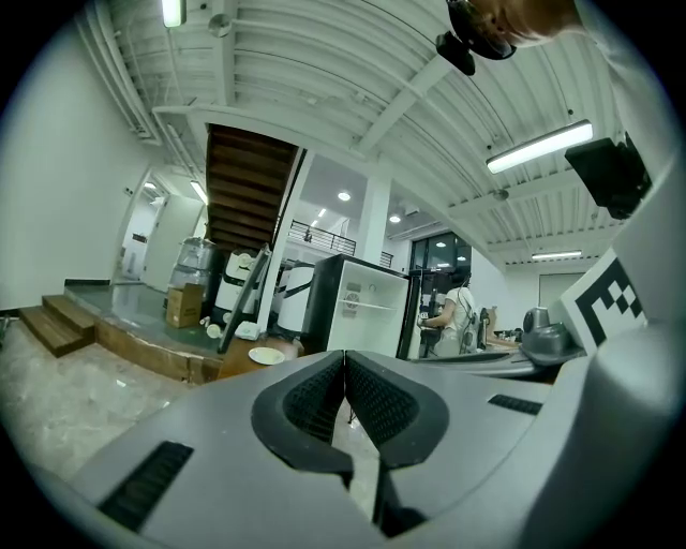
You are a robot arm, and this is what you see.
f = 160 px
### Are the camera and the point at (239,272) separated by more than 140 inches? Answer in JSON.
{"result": false}

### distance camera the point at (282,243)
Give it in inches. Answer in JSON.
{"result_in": 74.4}

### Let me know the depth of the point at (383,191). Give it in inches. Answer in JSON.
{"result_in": 87.5}

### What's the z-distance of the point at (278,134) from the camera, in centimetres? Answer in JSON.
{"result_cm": 177.1}

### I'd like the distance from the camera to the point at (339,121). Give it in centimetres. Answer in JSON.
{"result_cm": 175.8}

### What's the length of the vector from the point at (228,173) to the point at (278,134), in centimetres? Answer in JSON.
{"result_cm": 131.4}

